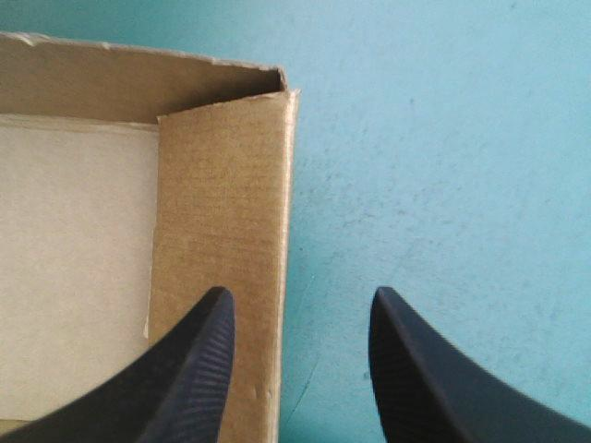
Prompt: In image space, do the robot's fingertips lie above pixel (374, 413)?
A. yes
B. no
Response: A

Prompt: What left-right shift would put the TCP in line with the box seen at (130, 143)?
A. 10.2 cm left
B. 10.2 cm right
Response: A

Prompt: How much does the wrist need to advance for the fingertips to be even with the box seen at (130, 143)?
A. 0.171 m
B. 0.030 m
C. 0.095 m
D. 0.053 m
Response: A

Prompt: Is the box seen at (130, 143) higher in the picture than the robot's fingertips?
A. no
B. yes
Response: B

